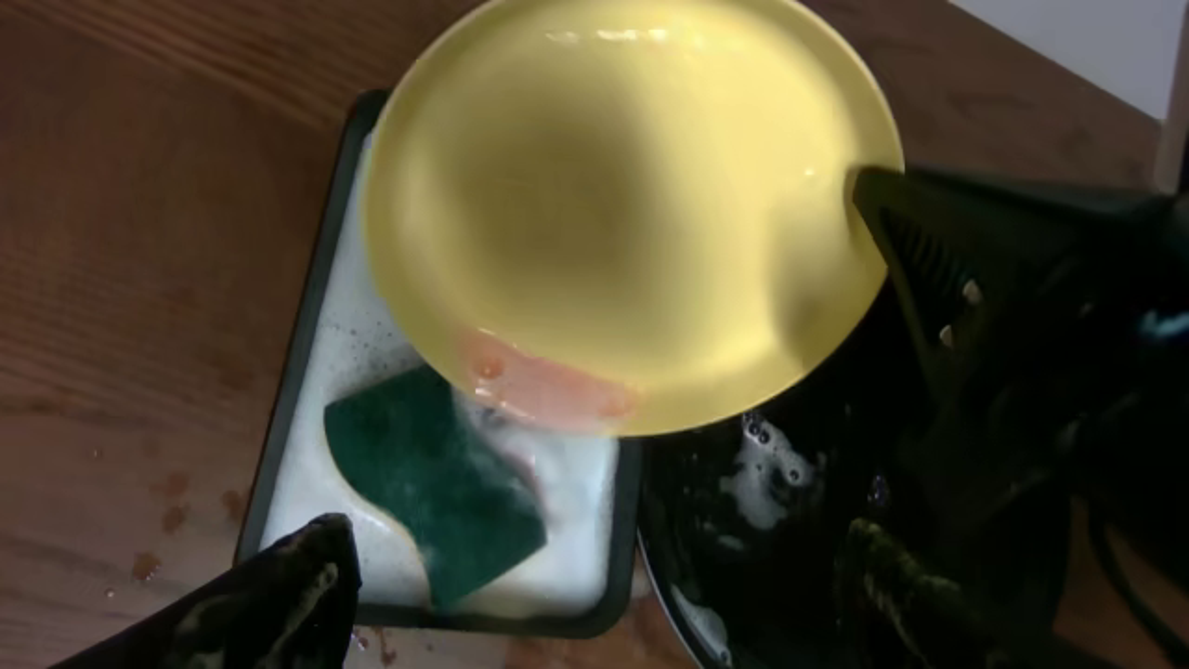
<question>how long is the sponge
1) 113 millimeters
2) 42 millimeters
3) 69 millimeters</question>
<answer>1</answer>
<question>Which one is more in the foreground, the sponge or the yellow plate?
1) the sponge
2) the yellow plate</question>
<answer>2</answer>
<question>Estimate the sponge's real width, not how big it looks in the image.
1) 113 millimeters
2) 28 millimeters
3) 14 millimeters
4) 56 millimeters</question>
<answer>4</answer>
